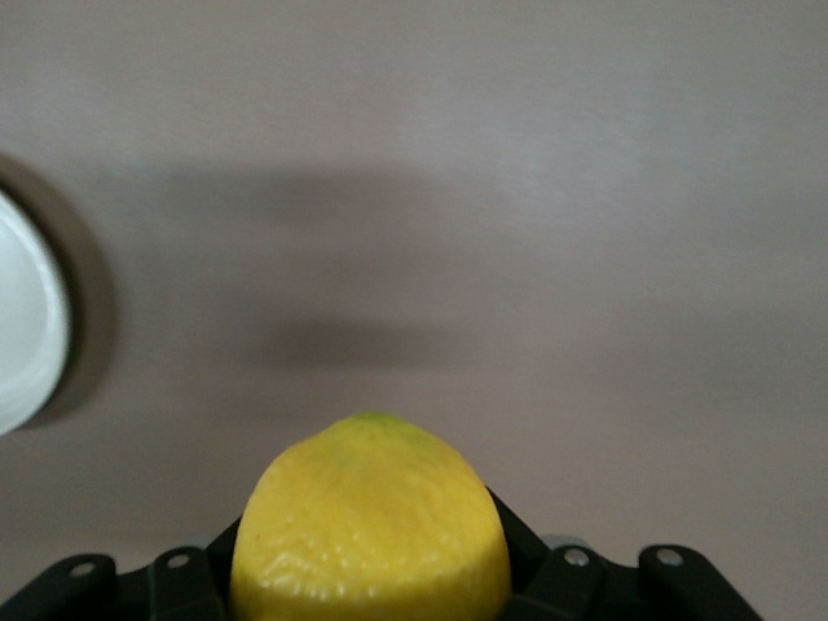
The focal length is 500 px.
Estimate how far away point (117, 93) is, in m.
0.28
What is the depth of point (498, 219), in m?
0.29
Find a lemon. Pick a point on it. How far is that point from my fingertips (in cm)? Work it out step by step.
Where the fingertips would meet: pixel (384, 494), depth ≈ 16.4 cm
Lemon: pixel (369, 523), depth ≈ 10.3 cm
Ahead = object depth - fingertip depth = 10.3 - 16.4 = -6.1 cm
Right of the fingertips ≈ 0.1 cm
Down from the fingertips ≈ -1.6 cm
Straight-line distance = √(ahead² + right² + down²) = √((-6.1)² + 0.1² + (-1.6)²) = 6.3 cm
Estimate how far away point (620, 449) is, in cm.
31.5
